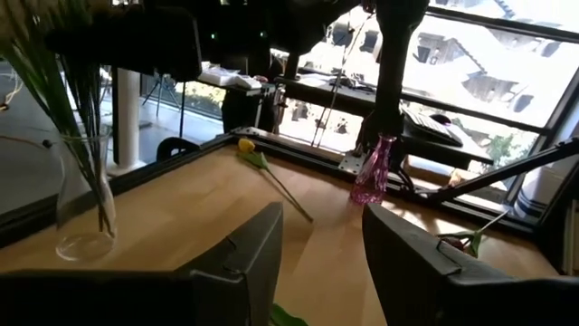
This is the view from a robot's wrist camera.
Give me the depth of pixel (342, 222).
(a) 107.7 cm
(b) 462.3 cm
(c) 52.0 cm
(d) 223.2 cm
(c) 52.0 cm
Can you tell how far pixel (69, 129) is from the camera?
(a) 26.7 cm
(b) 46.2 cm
(a) 26.7 cm
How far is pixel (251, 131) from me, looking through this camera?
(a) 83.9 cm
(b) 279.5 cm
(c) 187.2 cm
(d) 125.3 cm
(a) 83.9 cm
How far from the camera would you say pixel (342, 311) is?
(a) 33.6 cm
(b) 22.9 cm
(a) 33.6 cm
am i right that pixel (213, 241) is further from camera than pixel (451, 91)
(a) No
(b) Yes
(a) No
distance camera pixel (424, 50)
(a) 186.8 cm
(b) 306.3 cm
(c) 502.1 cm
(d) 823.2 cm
(b) 306.3 cm
